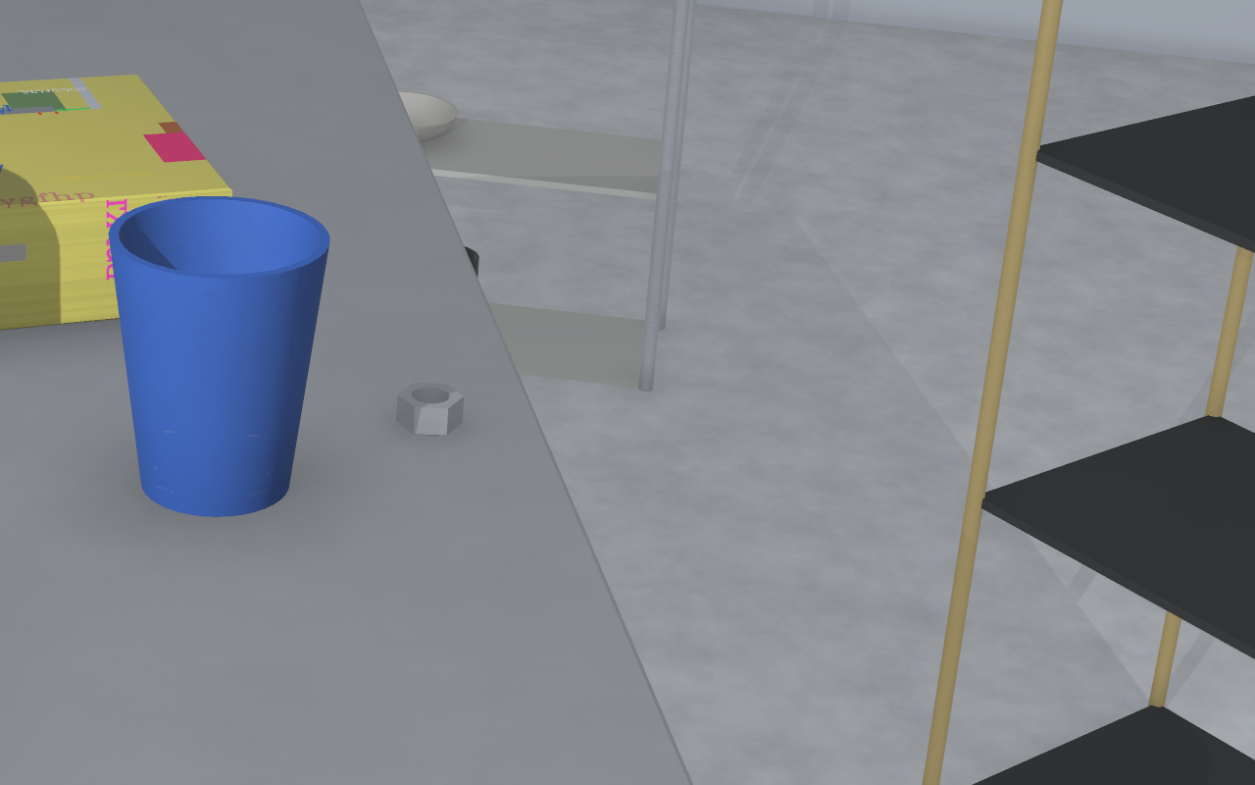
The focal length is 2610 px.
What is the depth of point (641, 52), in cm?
377.8
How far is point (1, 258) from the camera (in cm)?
90.0
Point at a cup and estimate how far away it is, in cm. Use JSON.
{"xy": [217, 345], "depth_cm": 77.2}
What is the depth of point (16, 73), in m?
1.164
